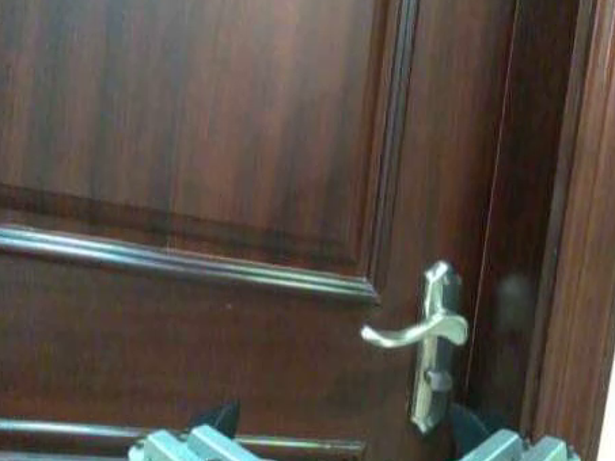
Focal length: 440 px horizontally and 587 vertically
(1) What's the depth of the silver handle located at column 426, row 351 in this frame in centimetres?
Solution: 47.0 cm
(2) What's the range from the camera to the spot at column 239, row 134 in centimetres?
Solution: 44.1 cm
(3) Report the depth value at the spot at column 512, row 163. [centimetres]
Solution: 45.5 cm
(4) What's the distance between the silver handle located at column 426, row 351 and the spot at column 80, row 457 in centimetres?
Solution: 36.5 cm
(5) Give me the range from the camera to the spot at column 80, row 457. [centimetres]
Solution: 43.1 cm
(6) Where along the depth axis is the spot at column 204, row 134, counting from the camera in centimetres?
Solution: 43.6 cm
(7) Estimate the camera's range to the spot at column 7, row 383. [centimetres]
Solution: 41.4 cm
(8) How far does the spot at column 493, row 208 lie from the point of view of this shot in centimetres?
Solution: 47.4 cm
